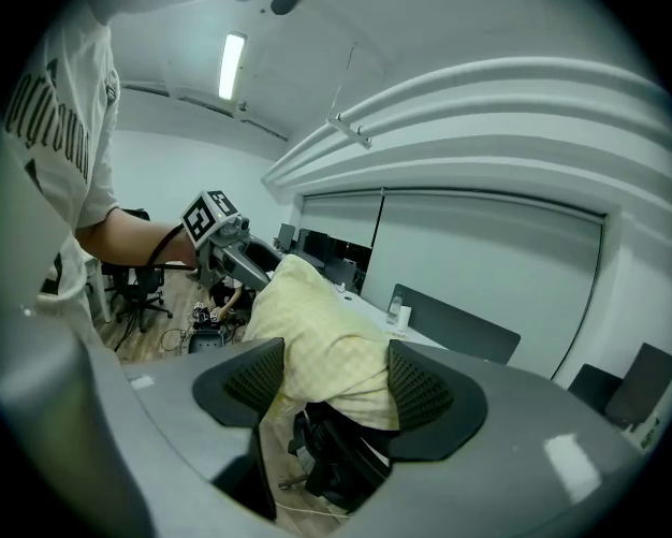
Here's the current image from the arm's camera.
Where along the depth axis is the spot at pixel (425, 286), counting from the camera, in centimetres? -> Around 115.4 cm
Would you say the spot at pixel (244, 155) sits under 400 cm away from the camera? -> Yes
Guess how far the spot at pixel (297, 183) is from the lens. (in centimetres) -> Around 251.9 cm
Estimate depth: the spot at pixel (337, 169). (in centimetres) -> Around 166.2 cm
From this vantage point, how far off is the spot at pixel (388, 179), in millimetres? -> Around 1238 mm
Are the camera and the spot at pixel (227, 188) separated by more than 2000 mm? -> Yes
